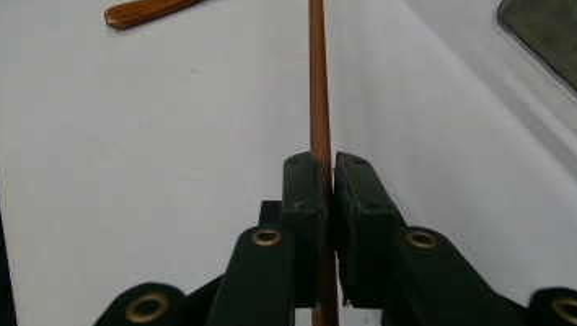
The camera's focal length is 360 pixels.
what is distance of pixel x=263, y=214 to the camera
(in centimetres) It's roughly 9 cm from the lens.
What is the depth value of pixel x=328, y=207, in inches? Close to 4 in.
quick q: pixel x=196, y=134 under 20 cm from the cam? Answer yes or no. yes
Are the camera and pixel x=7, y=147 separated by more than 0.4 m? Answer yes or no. no
